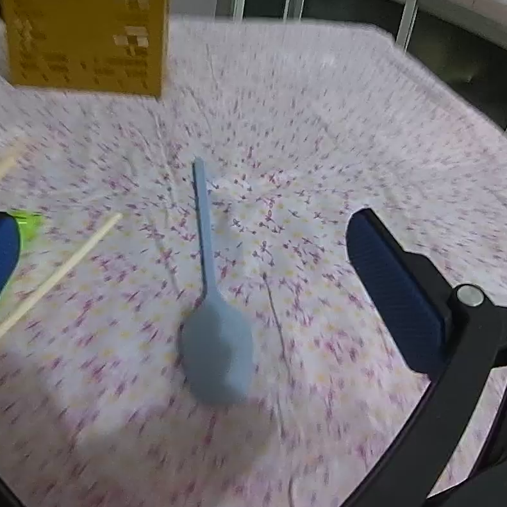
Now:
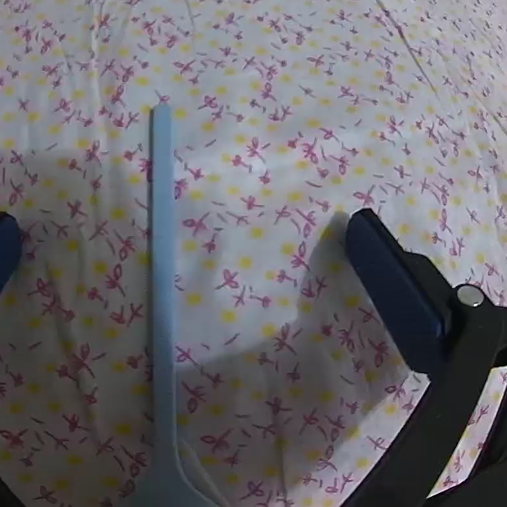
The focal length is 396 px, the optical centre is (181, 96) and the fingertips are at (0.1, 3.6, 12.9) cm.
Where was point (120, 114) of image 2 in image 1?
[177, 163]
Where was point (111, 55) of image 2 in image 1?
[169, 139]
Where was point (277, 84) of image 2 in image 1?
[254, 153]
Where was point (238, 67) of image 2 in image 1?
[234, 146]
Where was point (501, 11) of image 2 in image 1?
[407, 110]
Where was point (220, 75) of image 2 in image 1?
[225, 149]
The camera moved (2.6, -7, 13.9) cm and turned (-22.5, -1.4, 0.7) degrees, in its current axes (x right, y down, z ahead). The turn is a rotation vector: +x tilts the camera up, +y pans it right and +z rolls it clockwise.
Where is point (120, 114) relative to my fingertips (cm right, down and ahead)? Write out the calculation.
In image 1: (177, 163)
Lens distortion: small
Without the rotation = (177, 163) rotated by (22.5, 1.4, -0.7) degrees = (187, 5)
Shift in y = 5 - 114 = -109 px
Pixels from centre = 5 - 96 = -91 px
Depth = (focal length * move down - pixels from centre * move ahead) / shift = (396 * (-7) - (-91) * 13.9) / (-109) = (-2772 - (-1264.9)) / (-109) = -1507.1 / (-109) = 13.8 cm
Right of the camera = (x - centre x) * depth / focal length = (120 - 181) * 13.8 / 396 = -2.1 cm
Down from the camera = (y - centre y) * depth / focal length = (114 - 96) * 13.8 / 396 = 0.6 cm
From the fingertips = (right, down, depth) - fingertips = (-2.1, 0.6, 13.8) - (0.1, 3.6, 12.9) = (-2.2, -3.0, 0.9) cm
Would closing now pinch that exact spot? no
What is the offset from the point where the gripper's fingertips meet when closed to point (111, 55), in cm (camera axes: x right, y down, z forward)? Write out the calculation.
In image 1: (169, 139)
Lens distortion: small
Without the rotation = (169, 139) rotated by (22.5, 1.4, -0.7) degrees = (178, -20)
Shift in y = -20 - 55 = -75 px
Pixels from centre = -20 - 96 = -116 px
Depth = (focal length * move down - pixels from centre * move ahead) / shift = (396 * (-7) - (-116) * 13.9) / (-75) = (-2772 - (-1612.4)) / (-75) = -1159.6 / (-75) = 15.5 cm
Right of the camera = (x - centre x) * depth / focal length = (111 - 181) * 15.5 / 396 = -2.7 cm
Down from the camera = (y - centre y) * depth / focal length = (55 - 96) * 15.5 / 396 = -1.6 cm
From the fingertips = (right, down, depth) - fingertips = (-2.7, -1.6, 15.5) - (0.1, 3.6, 12.9) = (-2.8, -5.2, 2.6) cm
Would closing now pinch that exact spot? no
